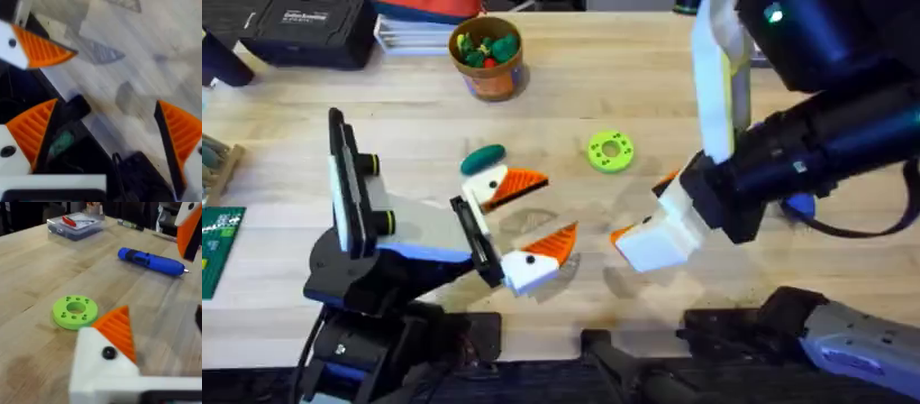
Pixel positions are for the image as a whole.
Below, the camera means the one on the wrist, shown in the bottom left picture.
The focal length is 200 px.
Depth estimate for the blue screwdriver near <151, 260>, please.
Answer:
604 mm from the camera.
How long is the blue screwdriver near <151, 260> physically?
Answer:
close to 229 mm
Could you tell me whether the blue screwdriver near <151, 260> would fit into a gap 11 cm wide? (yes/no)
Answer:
yes
